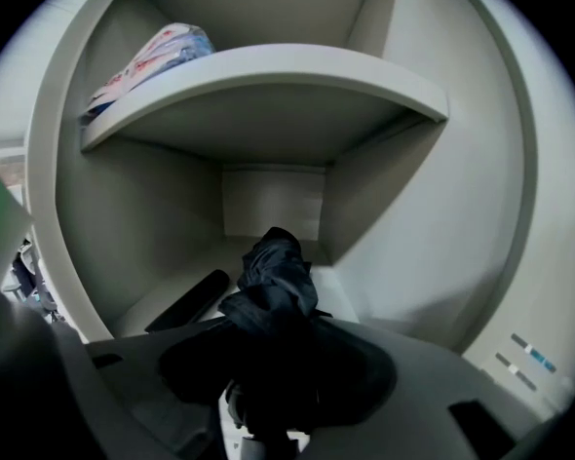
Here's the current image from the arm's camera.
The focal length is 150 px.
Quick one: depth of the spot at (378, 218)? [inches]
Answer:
The depth is 5.5 in.
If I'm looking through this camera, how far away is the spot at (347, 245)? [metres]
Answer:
0.217 m, roughly.
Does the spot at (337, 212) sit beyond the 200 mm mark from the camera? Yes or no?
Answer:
yes
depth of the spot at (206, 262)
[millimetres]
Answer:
Close to 252 mm.
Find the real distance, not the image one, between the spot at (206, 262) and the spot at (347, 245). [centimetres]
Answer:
About 25.1 cm, straight-line.
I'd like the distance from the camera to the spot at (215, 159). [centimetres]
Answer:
29.4 cm from the camera.
